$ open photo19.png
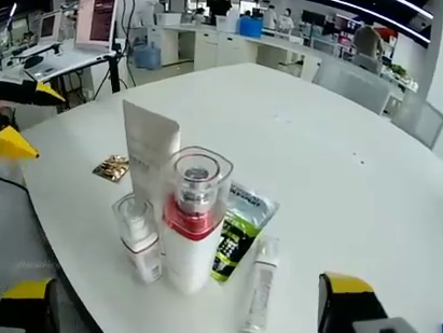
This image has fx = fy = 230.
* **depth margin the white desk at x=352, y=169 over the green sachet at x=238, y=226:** 16 centimeters
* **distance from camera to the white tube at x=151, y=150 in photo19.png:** 15 centimeters
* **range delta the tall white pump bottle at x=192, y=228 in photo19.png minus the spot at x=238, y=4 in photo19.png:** -458 centimeters
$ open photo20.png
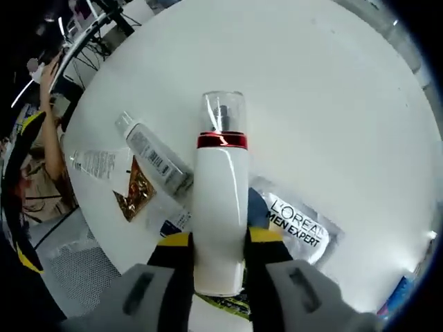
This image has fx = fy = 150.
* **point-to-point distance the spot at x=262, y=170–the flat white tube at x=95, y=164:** 21 centimeters
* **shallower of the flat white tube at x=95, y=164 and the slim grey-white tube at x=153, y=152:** The slim grey-white tube
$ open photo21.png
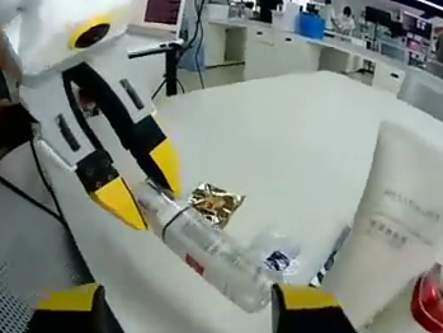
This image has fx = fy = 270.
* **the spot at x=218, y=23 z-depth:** 317 centimeters
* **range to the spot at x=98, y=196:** 16 centimeters
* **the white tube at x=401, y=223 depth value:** 10 centimeters
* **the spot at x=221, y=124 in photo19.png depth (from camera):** 53 centimeters
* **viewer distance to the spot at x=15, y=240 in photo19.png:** 22 centimeters
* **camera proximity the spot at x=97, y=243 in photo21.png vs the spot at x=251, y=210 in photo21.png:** The spot at x=97, y=243 in photo21.png
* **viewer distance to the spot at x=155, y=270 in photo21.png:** 24 centimeters
